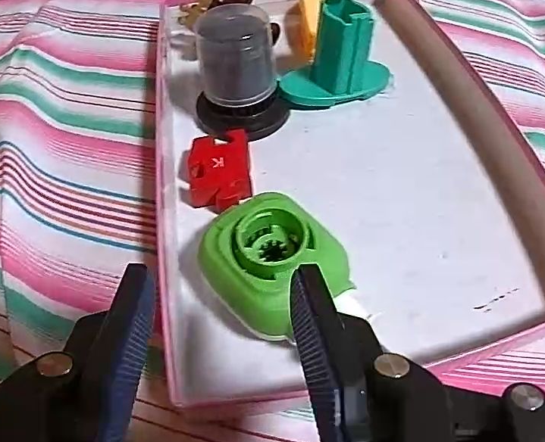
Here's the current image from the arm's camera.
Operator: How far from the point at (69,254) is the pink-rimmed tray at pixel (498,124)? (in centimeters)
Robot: Approximately 24.1 cm.
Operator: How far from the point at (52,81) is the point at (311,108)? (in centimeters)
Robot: Approximately 18.9 cm.
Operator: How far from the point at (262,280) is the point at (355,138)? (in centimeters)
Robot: Approximately 12.4 cm.
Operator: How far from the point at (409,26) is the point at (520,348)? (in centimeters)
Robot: Approximately 23.7 cm.
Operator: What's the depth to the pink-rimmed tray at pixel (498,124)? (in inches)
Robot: It's roughly 9.3 in from the lens.
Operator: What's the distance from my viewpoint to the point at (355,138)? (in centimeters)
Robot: 26.3 cm, roughly.
